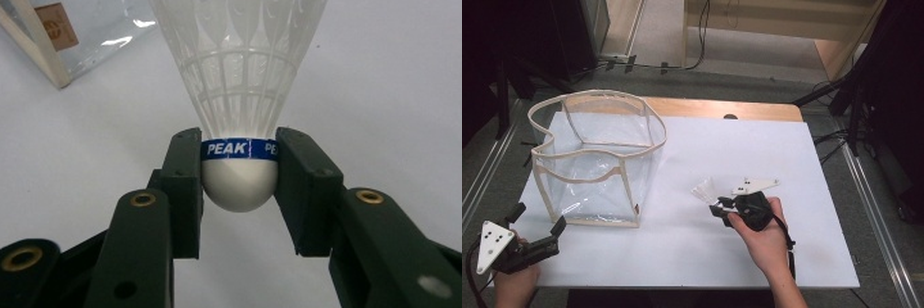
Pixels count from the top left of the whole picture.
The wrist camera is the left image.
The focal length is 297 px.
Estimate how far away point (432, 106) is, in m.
0.19
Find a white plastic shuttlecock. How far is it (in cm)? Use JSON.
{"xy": [238, 98], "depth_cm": 10.0}
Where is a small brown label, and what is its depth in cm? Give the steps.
Position in the image: (56, 23)
Endpoints: (47, 30), (69, 19)
Apparent size = sqrt((69 - 47)^2 + (30 - 19)^2) = 25 px
Real size ≈ 1.7 cm
Distance = focal length * real size / apparent size = 297 * 1.7 / 25 = 20.2 cm
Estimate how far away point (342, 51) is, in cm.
22.2
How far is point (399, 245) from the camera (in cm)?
5.8
